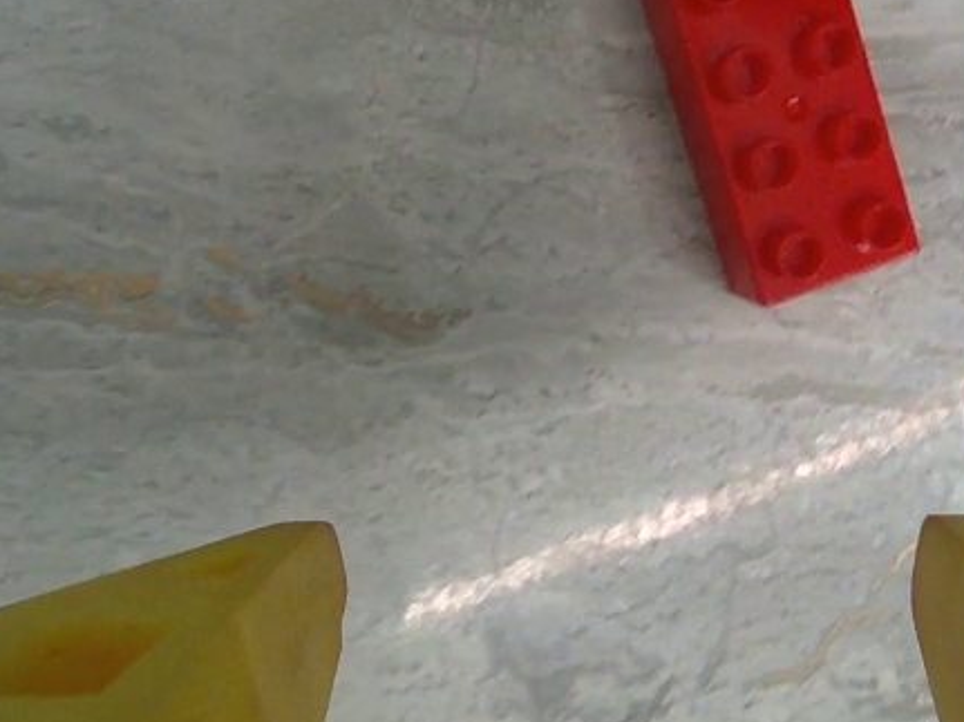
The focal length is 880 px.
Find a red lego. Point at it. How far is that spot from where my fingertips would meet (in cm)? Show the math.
Where the fingertips would meet: pixel (625, 568), depth ≈ 9.3 cm
Red lego: pixel (748, 7), depth ≈ 15.0 cm
Ahead = object depth − fingertip depth = 15.0 − 9.3 = 5.7 cm
Right of the fingertips ≈ 2.2 cm
Down from the fingertips ≈ -7.5 cm
Total distance = √(ahead² + right² + down²) = √(5.7² + 2.2² + (-7.5)²) = 9.7 cm
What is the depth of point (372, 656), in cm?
16.5
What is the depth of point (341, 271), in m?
0.160
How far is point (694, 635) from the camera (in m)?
0.175
